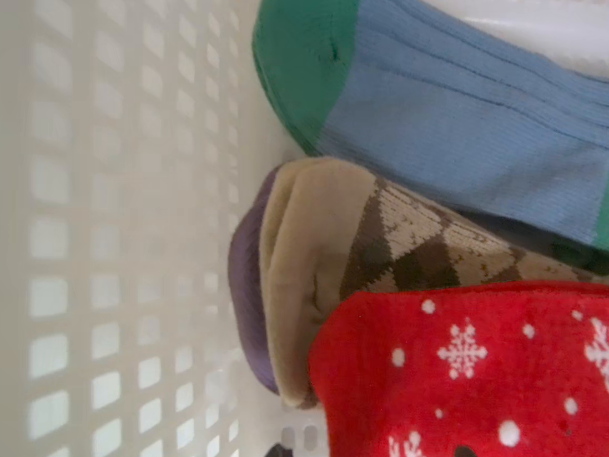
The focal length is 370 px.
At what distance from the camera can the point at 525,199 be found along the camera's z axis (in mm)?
150

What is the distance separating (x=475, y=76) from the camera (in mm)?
159

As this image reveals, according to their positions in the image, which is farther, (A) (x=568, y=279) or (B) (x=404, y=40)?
(B) (x=404, y=40)

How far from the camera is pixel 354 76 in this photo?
6.48 inches

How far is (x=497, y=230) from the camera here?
0.152 metres

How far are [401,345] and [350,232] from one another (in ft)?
0.132

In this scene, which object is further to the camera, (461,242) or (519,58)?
(519,58)

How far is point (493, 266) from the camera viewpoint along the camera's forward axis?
5.00 inches

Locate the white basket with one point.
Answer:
(100, 269)

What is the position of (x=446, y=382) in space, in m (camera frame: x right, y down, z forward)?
(0.041, 0.042, 0.100)

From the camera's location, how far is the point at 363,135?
6.32 inches

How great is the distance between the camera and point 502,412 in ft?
0.318

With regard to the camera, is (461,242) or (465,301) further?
(461,242)

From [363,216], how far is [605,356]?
89 mm

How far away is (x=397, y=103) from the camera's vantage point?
6.36 inches

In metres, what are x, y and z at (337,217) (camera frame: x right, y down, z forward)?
(0.012, -0.003, 0.125)

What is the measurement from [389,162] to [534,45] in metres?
0.096

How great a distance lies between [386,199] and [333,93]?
0.198ft
